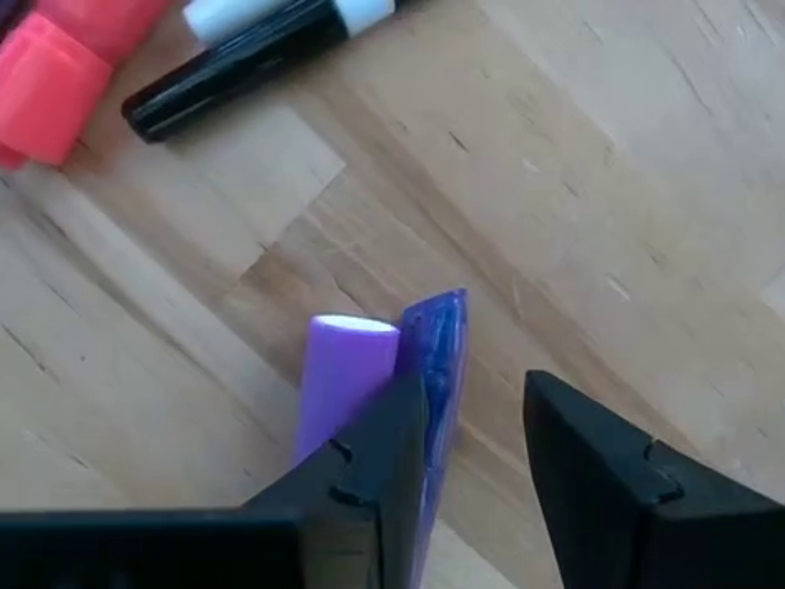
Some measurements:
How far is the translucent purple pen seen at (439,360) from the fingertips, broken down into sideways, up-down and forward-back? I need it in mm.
Left by 8 millimeters / up by 7 millimeters / forward by 1 millimeter
